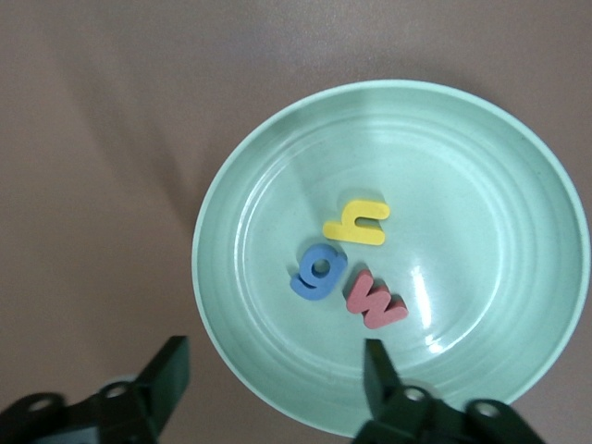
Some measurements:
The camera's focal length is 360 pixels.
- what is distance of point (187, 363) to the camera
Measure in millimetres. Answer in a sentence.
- The range from the camera to point (187, 363) is 154 millimetres.
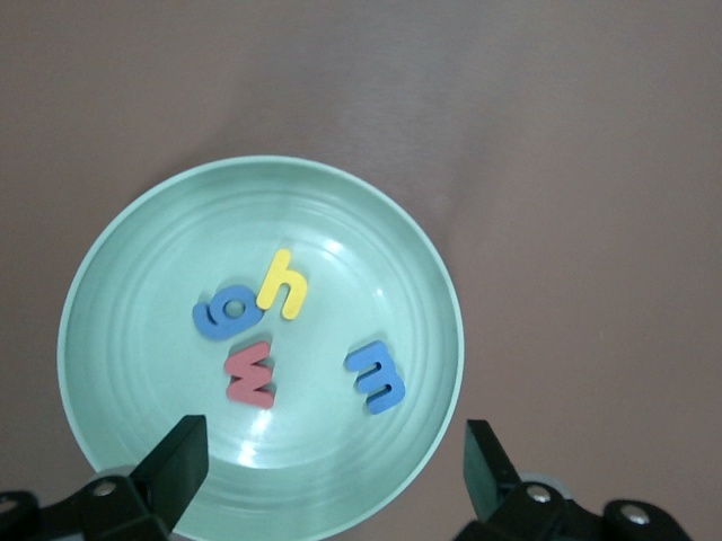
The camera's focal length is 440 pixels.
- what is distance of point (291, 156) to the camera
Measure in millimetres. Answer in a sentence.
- The range from the camera to point (291, 156) is 238 millimetres.
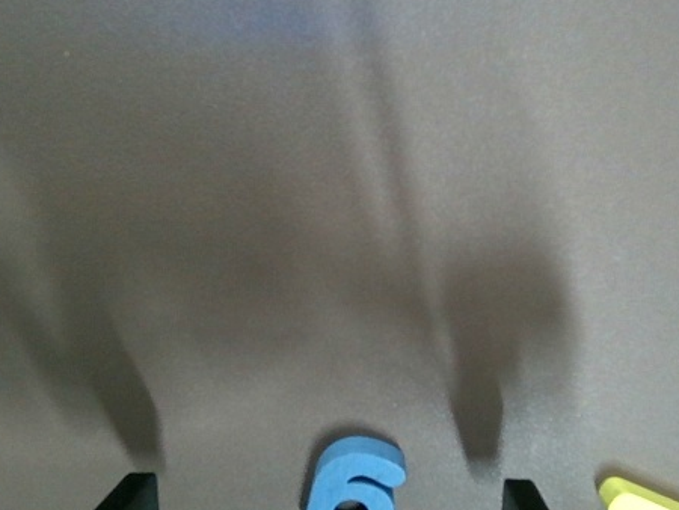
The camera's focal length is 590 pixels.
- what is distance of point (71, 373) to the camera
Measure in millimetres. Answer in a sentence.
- The range from the camera to point (71, 373) is 157 millimetres.
